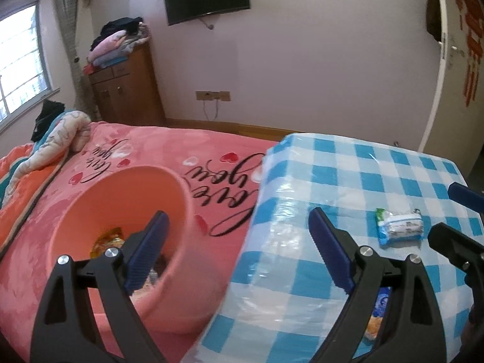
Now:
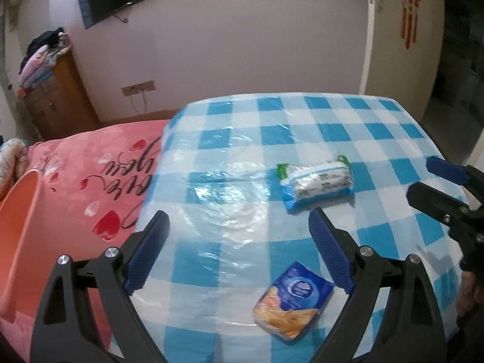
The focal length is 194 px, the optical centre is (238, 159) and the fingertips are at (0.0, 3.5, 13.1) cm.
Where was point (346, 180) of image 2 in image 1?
[420, 228]
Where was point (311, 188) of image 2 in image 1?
[399, 231]
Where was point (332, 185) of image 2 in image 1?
[412, 231]
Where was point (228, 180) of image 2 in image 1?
[339, 214]
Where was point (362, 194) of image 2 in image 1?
[425, 241]
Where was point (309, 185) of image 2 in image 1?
[398, 228]
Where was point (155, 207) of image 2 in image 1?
[277, 227]
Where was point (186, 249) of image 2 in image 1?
[306, 266]
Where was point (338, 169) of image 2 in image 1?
[417, 220]
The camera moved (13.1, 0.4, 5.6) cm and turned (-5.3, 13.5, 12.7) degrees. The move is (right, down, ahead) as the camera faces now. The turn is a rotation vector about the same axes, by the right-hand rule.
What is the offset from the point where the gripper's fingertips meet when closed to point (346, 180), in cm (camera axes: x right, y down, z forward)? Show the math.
Match in image 1: (420, 228)
Lens distortion: too large to triangulate
Estimated depth ≈ 22.3 cm
Right of the camera ≈ 14.0 cm
Down from the camera ≈ 2.7 cm
From the fingertips = (right, down, depth) − fingertips = (14.0, 2.7, 22.3) − (0.0, 3.5, 13.1) = (14.0, -0.8, 9.2) cm
Between the fingers? no
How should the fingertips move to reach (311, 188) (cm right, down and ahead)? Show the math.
Match in image 1: (399, 231)
Lens distortion: too large to triangulate
Estimated depth ≈ 22.8 cm
Right of the camera ≈ 9.0 cm
Down from the camera ≈ 3.6 cm
From the fingertips = (right, down, depth) − fingertips = (9.0, 3.6, 22.8) − (0.0, 3.5, 13.1) = (9.0, 0.1, 9.7) cm
Between the fingers? no
